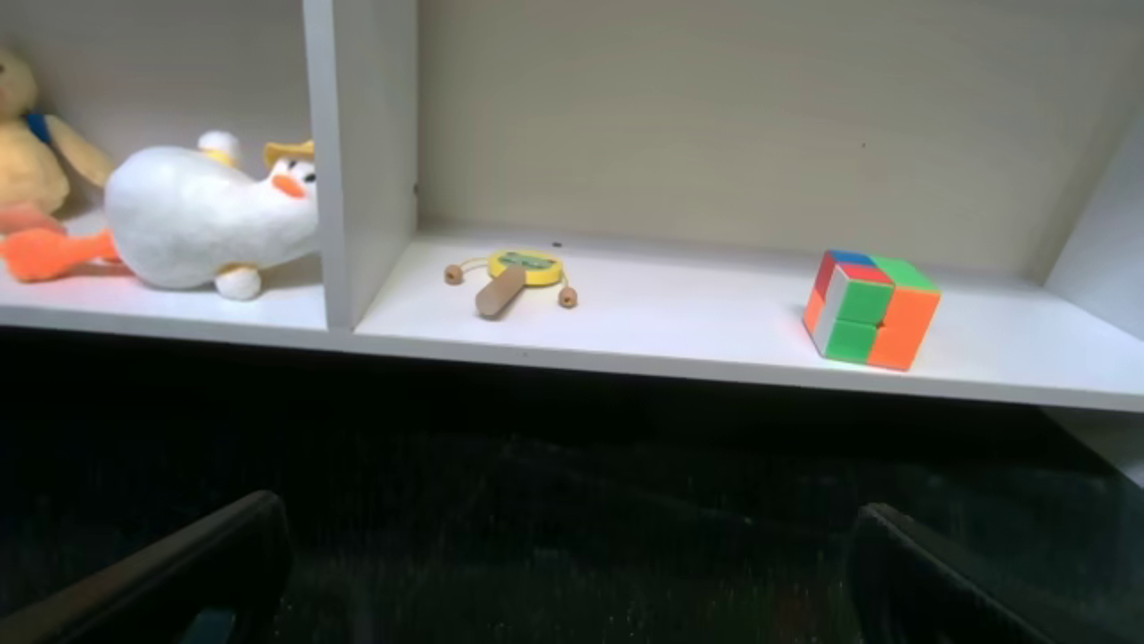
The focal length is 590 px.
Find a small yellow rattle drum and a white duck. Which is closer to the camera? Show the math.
Small yellow rattle drum: at (522, 269), depth ≈ 37.4 cm
White duck: at (208, 224), depth ≈ 29.6 cm
Comparison: 29.6 < 37.4
Answer: white duck
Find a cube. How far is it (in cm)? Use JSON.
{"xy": [871, 306], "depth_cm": 31.5}
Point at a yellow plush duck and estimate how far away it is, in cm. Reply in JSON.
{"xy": [33, 133], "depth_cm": 36.5}
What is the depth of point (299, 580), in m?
0.269
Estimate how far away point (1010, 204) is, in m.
0.483
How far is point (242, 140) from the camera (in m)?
0.416
